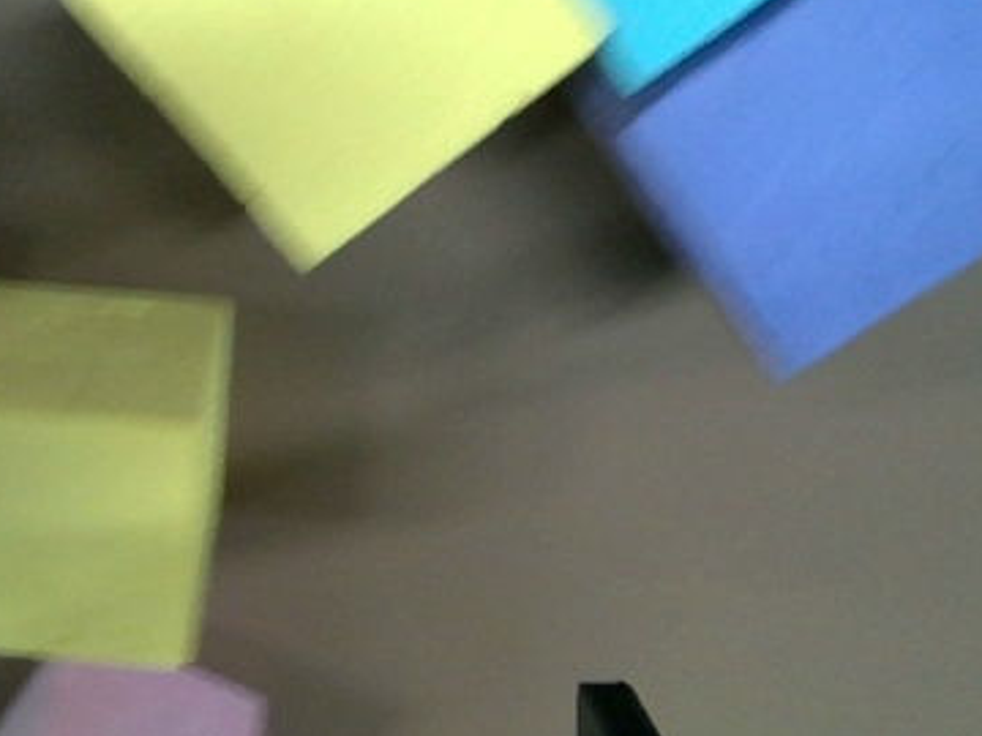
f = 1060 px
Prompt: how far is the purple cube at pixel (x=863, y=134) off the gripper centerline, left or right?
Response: right 0.098 meters

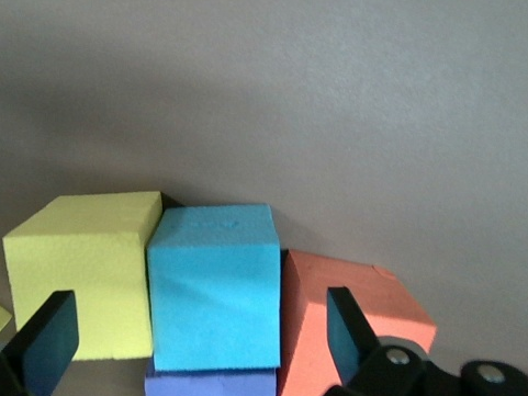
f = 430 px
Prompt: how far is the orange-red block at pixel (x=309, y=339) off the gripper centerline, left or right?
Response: right 0.047 meters

